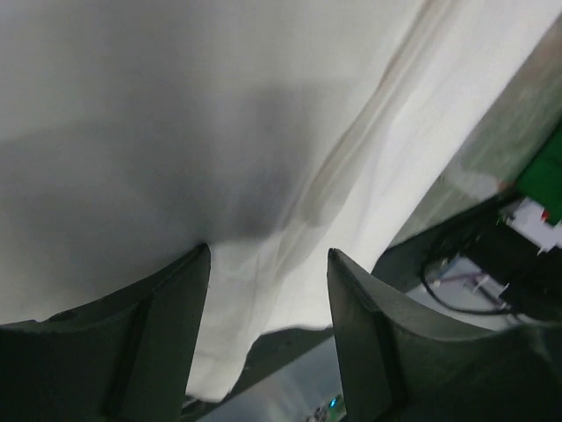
farther from lens, the white cloth near column 264, row 132 or the surface at column 71, row 66	white cloth near column 264, row 132
d(the white cloth near column 264, row 132, the surface at column 71, row 66) (cm)	6
estimated depth of the surface at column 401, row 321 (cm)	7
depth at the surface at column 271, row 294 (cm)	20
